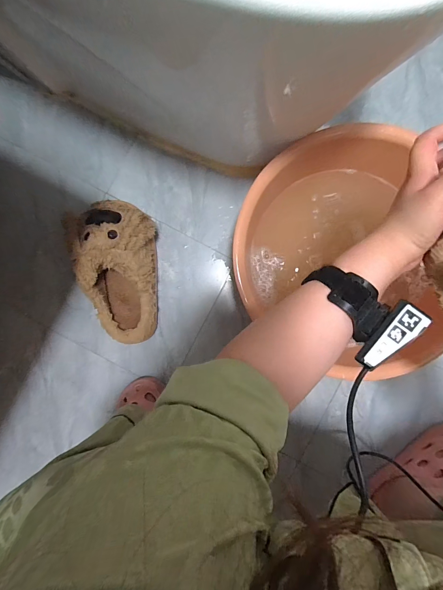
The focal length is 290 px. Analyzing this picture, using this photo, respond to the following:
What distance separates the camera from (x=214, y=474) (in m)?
0.17

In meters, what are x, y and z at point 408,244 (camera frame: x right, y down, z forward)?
(0.166, -0.045, 0.255)

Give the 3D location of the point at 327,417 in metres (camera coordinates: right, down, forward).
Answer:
(0.217, 0.251, 0.587)

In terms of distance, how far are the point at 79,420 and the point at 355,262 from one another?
60.4 centimetres

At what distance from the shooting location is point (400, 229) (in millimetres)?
253

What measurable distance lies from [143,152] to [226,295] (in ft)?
1.13

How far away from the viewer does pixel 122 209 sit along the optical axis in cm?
51.9

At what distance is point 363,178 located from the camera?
0.52 meters

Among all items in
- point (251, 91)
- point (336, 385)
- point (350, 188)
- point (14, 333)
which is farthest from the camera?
point (14, 333)

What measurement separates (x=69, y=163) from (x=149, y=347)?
16.32 inches

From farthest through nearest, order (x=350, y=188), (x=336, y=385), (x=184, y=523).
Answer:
(x=336, y=385), (x=350, y=188), (x=184, y=523)

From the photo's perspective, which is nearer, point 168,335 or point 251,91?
point 251,91

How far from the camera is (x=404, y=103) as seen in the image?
58.0 centimetres

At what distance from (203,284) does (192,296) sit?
0.03m

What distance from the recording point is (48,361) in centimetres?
59.9

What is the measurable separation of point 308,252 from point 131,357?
0.41 meters

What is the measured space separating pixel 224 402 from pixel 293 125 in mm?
488

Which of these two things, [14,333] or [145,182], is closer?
[145,182]

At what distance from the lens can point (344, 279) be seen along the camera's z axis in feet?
0.85

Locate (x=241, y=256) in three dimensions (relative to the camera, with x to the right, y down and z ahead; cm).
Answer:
(3.2, -6.1, 44.9)

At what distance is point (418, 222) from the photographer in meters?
0.25

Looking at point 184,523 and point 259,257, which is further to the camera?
point 259,257

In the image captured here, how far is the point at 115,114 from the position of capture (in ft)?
1.89
